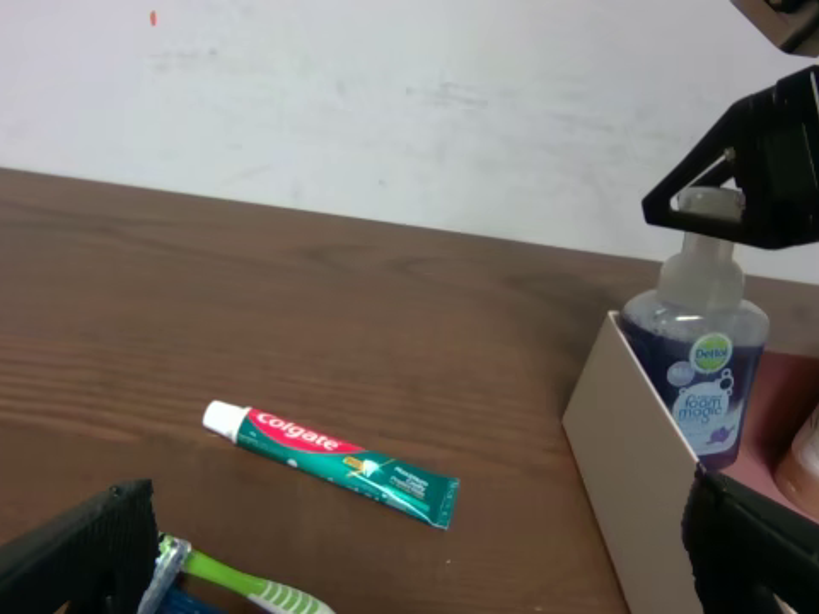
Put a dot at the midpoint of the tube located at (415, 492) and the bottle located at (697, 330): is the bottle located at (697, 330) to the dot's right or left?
Right

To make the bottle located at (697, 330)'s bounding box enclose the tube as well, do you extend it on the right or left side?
Left

